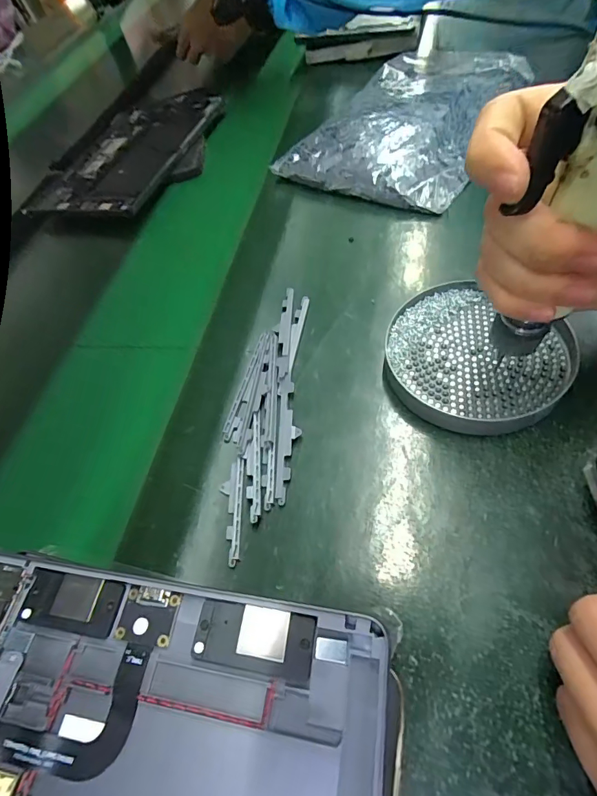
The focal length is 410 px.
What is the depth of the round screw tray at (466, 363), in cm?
27.0
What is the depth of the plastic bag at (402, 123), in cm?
44.0
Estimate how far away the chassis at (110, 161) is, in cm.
54.1
